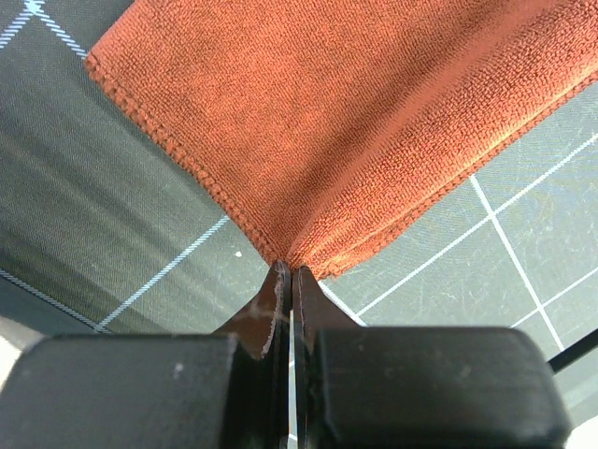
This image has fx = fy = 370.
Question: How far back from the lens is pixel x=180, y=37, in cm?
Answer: 13.3 cm

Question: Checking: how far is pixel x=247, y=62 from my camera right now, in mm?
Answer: 143 mm

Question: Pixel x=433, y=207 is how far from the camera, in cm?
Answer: 20.8 cm

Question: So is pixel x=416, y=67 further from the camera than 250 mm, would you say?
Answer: no

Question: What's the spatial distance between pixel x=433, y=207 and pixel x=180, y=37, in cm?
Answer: 15.2 cm

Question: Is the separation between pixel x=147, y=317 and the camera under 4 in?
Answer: no

